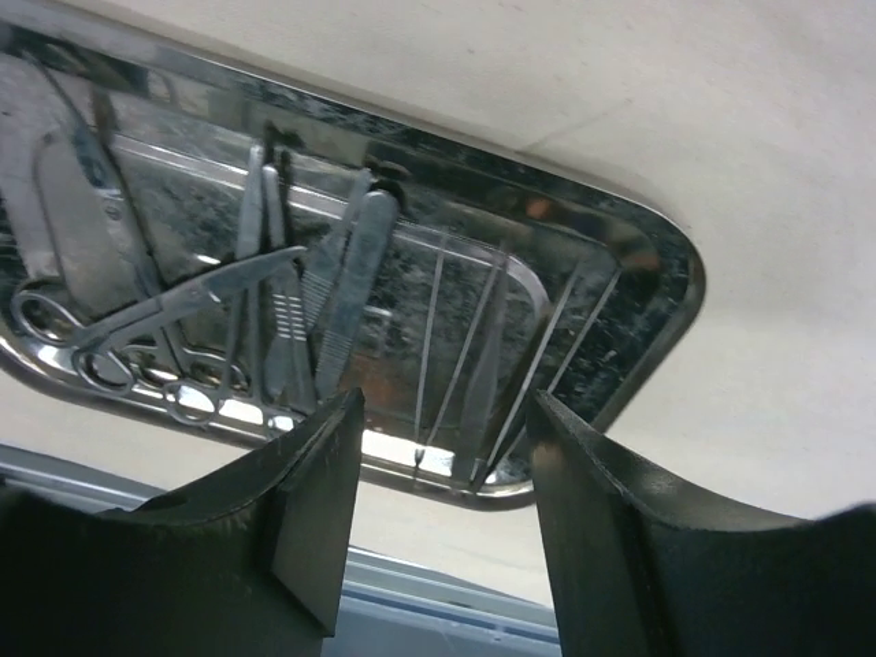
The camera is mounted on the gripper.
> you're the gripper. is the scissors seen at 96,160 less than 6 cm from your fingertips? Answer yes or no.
No.
